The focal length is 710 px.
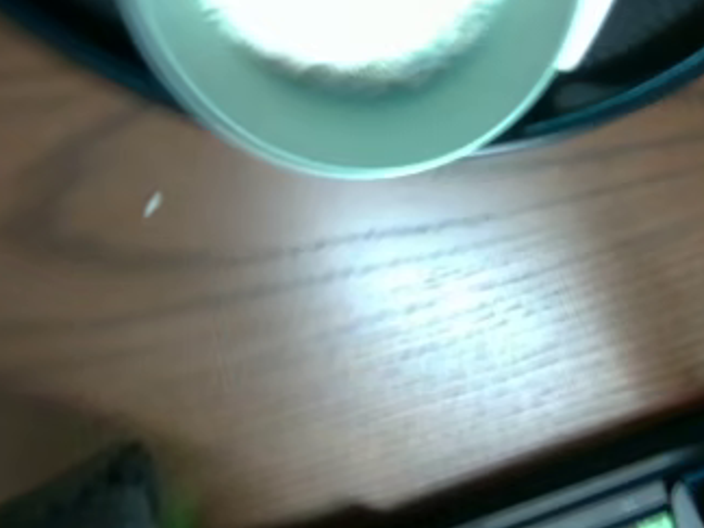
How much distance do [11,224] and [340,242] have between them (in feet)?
0.358

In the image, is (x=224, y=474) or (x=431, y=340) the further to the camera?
(x=224, y=474)

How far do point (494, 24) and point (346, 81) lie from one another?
5.2 cm

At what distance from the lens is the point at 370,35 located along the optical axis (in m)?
0.229

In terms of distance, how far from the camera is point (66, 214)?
0.262 meters

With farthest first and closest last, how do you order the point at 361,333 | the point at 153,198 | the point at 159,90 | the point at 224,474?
the point at 224,474
the point at 361,333
the point at 153,198
the point at 159,90

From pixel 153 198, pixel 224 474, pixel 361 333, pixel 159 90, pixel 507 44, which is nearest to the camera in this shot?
pixel 507 44

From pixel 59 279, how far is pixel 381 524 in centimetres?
16.6

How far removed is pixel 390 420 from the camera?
300mm

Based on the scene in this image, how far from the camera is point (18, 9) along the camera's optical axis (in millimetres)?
227

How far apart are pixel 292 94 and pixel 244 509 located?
181mm

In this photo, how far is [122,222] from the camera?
264 mm

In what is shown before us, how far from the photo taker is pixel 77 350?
0.932ft

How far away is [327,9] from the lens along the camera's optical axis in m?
0.224

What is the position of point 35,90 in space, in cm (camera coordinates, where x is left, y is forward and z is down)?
(9.9, 24.6, -5.6)

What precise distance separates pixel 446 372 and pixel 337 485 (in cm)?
7.0

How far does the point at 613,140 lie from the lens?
251 mm

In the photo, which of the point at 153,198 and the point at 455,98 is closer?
the point at 455,98

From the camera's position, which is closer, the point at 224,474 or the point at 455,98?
the point at 455,98

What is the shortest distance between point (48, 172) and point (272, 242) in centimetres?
7.5

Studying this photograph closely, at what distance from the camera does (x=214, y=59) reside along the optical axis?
20.7 cm

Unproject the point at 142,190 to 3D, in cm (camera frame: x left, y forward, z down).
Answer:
(7.0, 25.9, -2.6)

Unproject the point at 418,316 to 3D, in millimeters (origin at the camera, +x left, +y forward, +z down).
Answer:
(-27, 280, 20)
